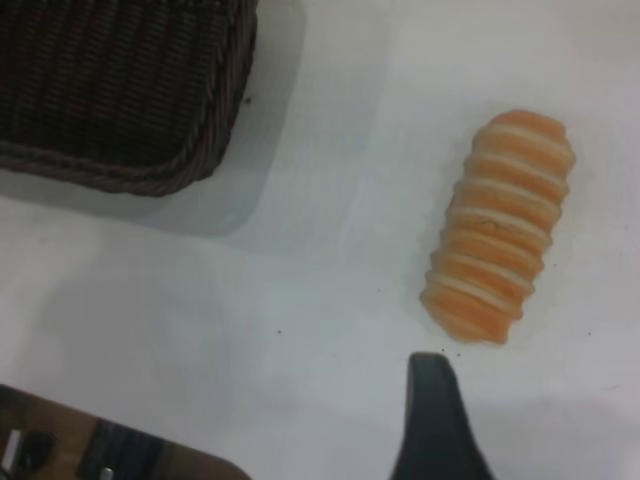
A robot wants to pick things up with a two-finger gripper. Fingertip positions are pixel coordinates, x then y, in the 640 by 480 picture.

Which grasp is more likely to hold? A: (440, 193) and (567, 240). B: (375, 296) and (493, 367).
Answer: A

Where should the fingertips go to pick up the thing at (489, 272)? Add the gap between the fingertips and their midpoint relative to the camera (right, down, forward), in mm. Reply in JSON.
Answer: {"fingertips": [[429, 209], [568, 249]], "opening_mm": 87, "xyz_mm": [114, -10, 384]}

